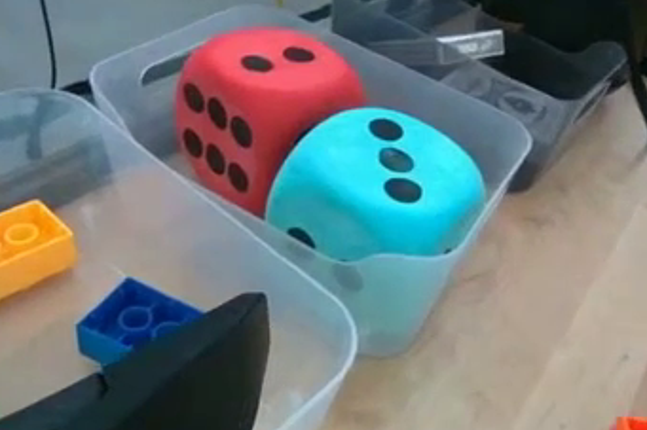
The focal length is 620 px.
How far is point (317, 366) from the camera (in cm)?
26.0
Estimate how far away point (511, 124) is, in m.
0.336
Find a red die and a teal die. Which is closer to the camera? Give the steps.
Red die: pixel (266, 82), depth ≈ 30.5 cm
Teal die: pixel (376, 194), depth ≈ 26.3 cm
Compare the depths: 26.3 < 30.5
Answer: teal die
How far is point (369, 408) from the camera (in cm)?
28.0
